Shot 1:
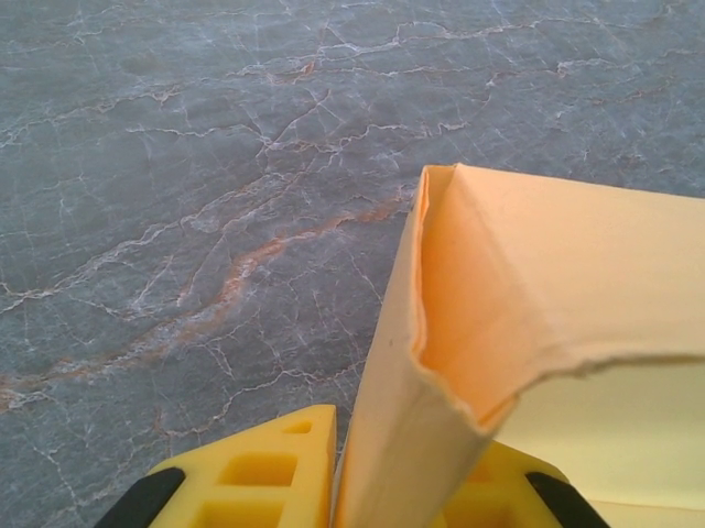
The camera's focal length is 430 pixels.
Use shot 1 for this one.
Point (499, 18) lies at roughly 0.26 m from the camera.
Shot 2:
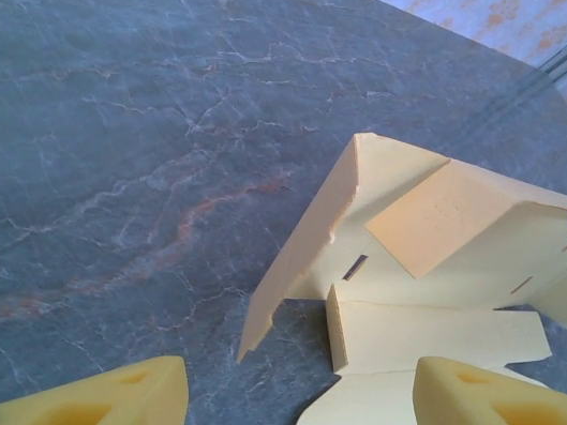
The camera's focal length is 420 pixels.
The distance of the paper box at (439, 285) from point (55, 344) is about 0.20 m.
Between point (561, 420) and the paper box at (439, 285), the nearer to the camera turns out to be point (561, 420).
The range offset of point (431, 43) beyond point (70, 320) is 0.32 m.
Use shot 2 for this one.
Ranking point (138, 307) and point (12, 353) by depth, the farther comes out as point (138, 307).
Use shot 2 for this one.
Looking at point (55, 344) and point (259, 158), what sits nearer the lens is point (55, 344).
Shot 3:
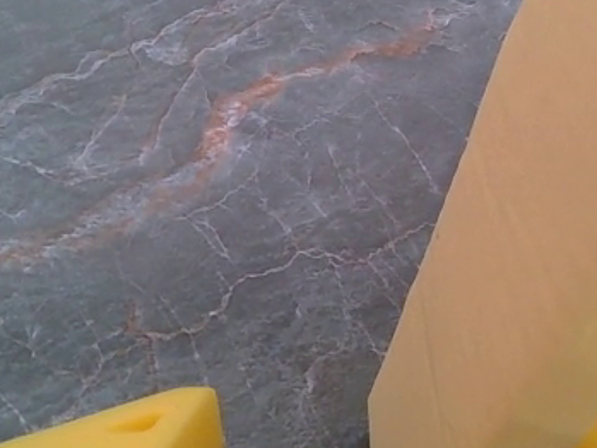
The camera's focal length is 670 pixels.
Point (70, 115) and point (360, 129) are 0.07 m apart.
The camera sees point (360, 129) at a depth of 0.17 m.
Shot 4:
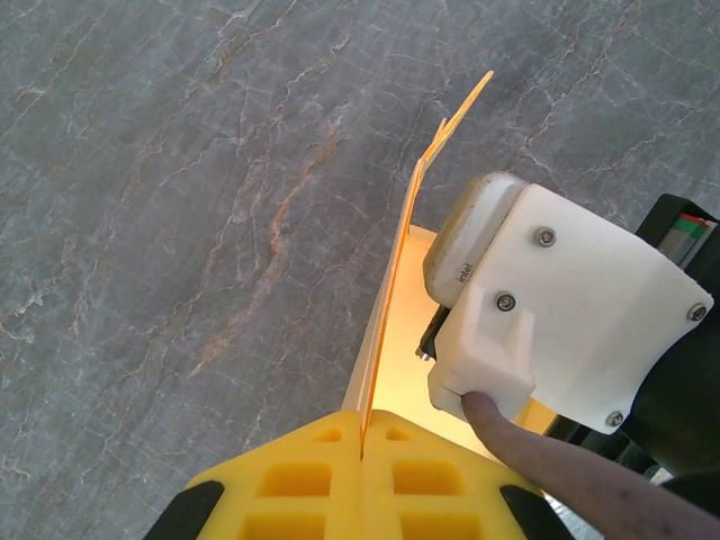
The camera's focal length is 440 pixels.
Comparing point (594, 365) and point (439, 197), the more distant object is point (439, 197).
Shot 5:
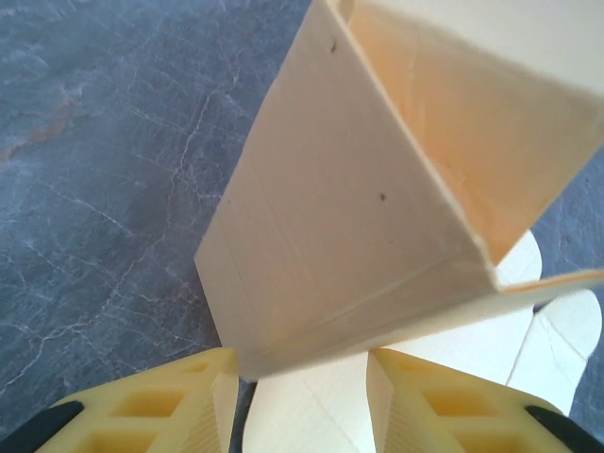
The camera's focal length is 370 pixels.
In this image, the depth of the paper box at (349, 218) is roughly 0.07 m.
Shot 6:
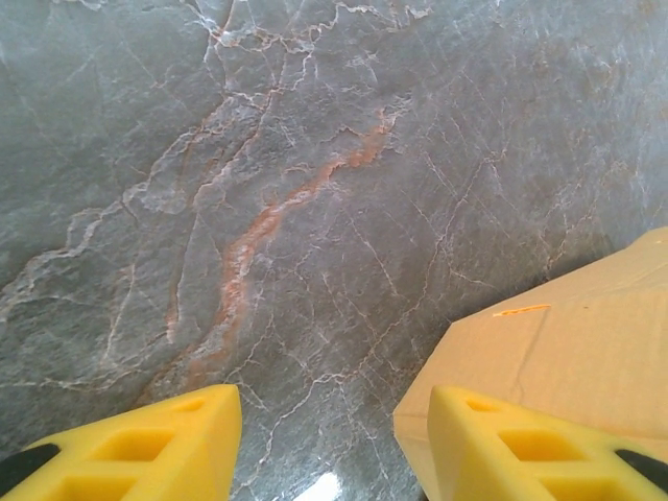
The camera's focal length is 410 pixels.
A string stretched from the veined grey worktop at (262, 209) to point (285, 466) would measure 0.07 m.
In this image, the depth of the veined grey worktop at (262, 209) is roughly 0.11 m.
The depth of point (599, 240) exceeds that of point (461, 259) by 0.08 m.
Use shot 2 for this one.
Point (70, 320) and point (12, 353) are 0.02 m apart.
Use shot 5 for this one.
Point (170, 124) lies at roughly 0.15 m from the camera.
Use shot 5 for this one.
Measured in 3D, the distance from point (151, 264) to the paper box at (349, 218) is 0.09 m.
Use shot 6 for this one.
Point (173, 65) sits 0.10 m from the camera.
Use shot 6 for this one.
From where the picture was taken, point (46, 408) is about 0.08 m away.
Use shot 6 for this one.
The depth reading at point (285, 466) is 0.11 m.
